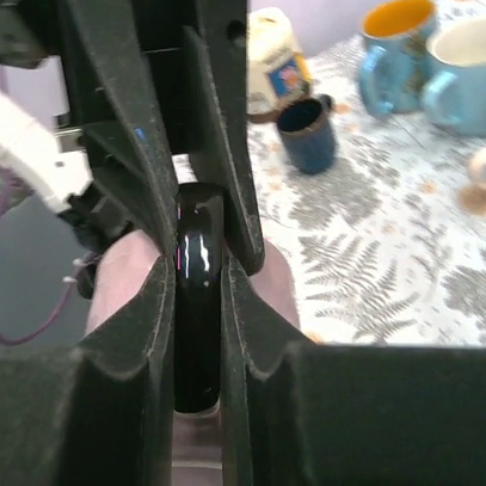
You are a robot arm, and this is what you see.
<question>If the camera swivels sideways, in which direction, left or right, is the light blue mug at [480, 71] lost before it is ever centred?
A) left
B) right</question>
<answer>A</answer>
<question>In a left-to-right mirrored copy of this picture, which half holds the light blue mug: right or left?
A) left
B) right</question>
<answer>A</answer>
